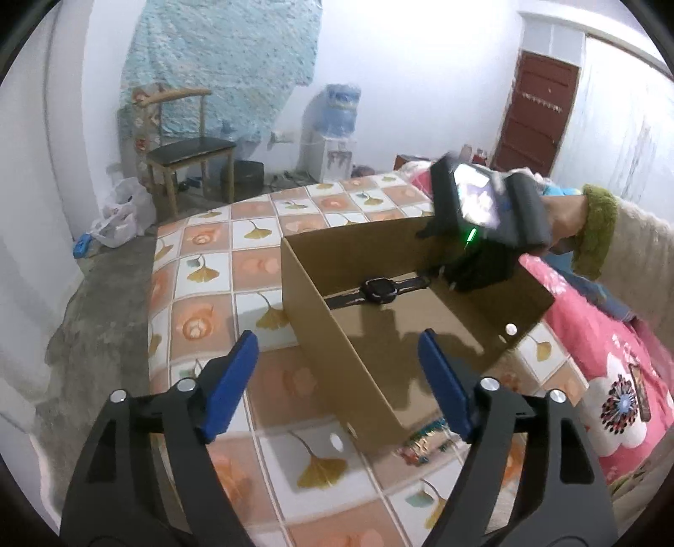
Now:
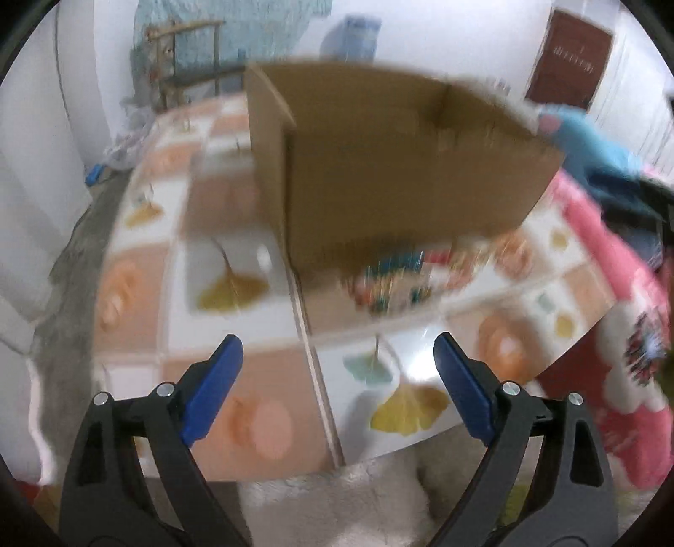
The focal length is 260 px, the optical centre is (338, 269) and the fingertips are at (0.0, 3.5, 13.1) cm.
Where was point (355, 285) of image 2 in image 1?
[404, 452]
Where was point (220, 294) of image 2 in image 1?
[313, 476]
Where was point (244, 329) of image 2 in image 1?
[337, 495]
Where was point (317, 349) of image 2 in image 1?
[388, 497]
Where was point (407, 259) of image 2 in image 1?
[435, 423]
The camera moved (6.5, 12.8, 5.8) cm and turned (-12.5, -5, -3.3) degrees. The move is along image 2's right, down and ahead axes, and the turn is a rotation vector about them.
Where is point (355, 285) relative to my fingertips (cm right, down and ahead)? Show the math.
Match in image 1: (404, 452)
Lens distortion: too large to triangulate
Estimated depth ≈ 18.2 cm
Right of the camera = (x − centre x) × depth / focal length = (355 − 338) × 18.2 / 260 = 1.2 cm
Down from the camera = (y − centre y) × depth / focal length = (285 − 269) × 18.2 / 260 = 1.1 cm
From the fingertips = (right, down, depth) − fingertips = (1.2, 1.1, 18.2) − (0.0, 3.5, 13.1) = (1.2, -2.4, 5.1) cm
Between the fingers? no
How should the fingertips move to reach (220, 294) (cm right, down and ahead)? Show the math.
Match in image 1: (313, 476)
Lens distortion: large, but it has little effect on this depth
Without the rotation = (313, 476) rotated by (12.5, 5, 3.3) degrees = (329, 394)
Shift in x = 329 − 220 = 109 px
Pixels from centre = 329 − 338 = -9 px
Depth = (focal length × move right − pixels from centre × move ahead) / shift = (260 × 6.5 − (-9) × 5.8) / 109 = (1690 − (-52.2)) / 109 = 1742.2 / 109 = 16.0 cm
Right of the camera ≈ -7.9 cm
Down from the camera ≈ 1.7 cm
From the fingertips = (right, down, depth) − fingertips = (-7.9, 1.7, 16.0) − (0.0, 3.5, 13.1) = (-7.9, -1.8, 2.9) cm
Between the fingers? no
